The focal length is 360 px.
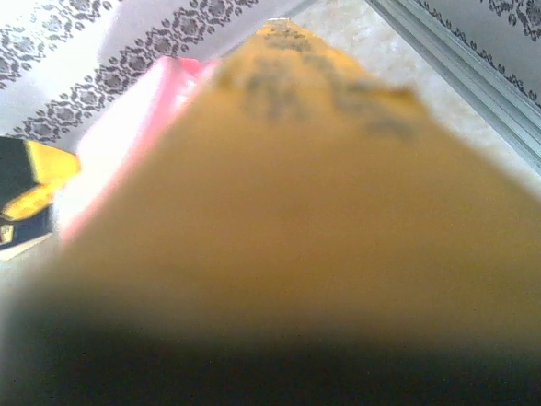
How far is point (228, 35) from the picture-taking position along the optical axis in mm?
691

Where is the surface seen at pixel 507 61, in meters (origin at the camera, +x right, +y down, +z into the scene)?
(0.307, -0.183, 0.473)

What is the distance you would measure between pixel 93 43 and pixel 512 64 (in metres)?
0.643

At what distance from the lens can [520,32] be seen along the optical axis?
428 millimetres

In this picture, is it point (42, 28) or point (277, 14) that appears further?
point (277, 14)

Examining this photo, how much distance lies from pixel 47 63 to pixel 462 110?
661 millimetres

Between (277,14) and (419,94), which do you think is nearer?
(419,94)

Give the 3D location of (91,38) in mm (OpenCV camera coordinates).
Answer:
(-307, -282, 613)

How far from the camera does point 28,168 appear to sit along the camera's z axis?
0.843 feet

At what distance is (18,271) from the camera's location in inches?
26.23

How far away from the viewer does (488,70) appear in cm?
48.9

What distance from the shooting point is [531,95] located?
45.7cm

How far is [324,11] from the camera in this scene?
63.5 cm

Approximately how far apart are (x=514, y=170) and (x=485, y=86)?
13.9cm

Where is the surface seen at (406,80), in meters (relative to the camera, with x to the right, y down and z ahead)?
(0.188, -0.170, 0.506)

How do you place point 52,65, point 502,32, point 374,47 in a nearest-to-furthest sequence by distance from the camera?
point 502,32, point 374,47, point 52,65

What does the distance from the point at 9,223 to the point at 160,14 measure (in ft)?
1.602

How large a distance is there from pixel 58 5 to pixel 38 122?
23.8cm

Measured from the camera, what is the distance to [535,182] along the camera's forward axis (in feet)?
1.267

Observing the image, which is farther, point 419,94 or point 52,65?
point 52,65

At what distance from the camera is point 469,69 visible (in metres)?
0.492

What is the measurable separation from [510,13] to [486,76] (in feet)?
0.254

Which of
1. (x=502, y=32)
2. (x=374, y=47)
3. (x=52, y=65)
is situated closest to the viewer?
(x=502, y=32)
